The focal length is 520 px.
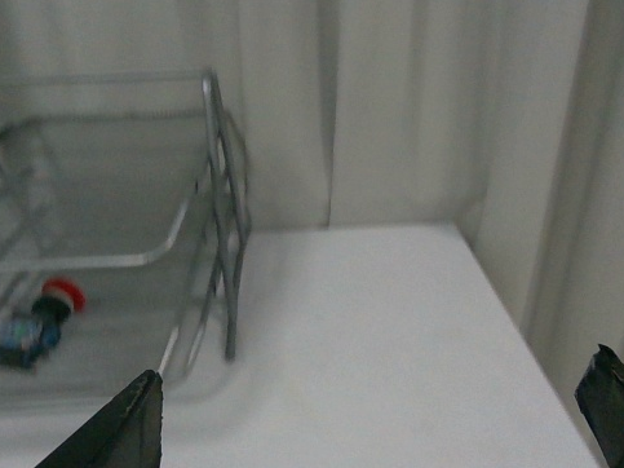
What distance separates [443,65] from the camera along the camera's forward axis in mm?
632

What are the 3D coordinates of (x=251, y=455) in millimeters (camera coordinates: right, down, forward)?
(-51, 188, 426)

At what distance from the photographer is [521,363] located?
0.512 metres

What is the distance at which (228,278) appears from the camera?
1.837 ft

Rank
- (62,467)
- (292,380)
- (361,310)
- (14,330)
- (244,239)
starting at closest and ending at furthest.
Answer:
(62,467) < (14,330) < (292,380) < (361,310) < (244,239)

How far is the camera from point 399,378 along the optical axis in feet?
1.637

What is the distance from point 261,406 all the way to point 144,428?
0.405 meters

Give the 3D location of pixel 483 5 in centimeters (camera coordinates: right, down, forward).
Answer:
(19.9, -26.3, 60.4)

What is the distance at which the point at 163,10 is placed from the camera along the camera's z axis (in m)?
0.567

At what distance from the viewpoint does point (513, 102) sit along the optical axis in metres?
0.632

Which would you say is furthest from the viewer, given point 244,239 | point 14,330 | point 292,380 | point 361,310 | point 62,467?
point 244,239

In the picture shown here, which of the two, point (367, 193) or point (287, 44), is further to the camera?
point (367, 193)

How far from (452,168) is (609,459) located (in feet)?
2.118

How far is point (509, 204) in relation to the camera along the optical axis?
0.680m

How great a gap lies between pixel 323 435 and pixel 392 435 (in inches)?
2.35

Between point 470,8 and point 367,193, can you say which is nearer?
point 470,8

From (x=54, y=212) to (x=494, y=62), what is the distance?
598mm

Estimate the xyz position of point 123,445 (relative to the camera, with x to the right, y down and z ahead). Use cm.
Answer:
(-3.0, 3.3, 7.9)

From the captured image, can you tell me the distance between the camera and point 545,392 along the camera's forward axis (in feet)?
1.566

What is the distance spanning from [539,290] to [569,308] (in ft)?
0.184

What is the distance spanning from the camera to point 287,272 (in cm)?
65.9

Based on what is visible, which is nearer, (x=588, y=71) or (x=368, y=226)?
(x=588, y=71)

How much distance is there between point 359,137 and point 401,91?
0.253ft
